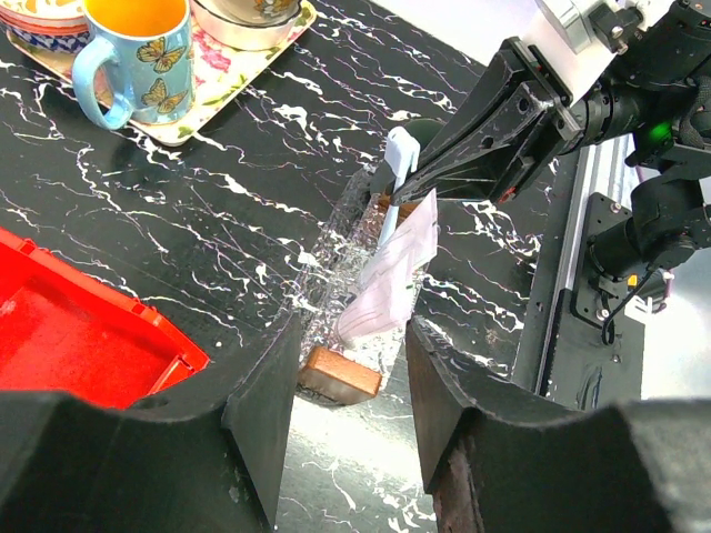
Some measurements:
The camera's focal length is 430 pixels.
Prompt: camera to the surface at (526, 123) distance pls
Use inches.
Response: approximately 10.6 inches

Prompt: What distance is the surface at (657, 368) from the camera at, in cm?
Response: approximately 52.6 centimetres

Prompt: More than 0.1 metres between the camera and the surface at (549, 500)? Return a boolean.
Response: false

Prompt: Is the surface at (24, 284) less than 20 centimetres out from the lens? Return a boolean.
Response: false

